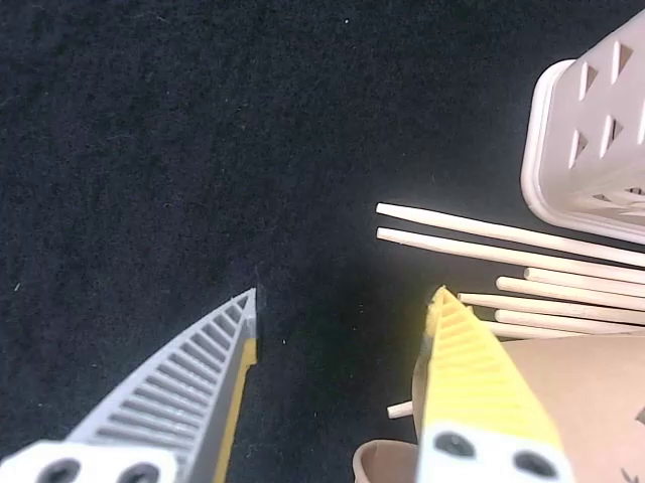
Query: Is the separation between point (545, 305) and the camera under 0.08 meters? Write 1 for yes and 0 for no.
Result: 0
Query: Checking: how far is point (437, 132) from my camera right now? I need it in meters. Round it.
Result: 0.19 meters
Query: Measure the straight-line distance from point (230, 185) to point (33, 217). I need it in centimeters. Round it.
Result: 7 centimeters
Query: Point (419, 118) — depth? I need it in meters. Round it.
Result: 0.19 meters
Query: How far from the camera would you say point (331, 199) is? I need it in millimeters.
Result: 181 millimeters
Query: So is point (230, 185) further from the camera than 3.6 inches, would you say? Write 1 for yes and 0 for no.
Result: 1
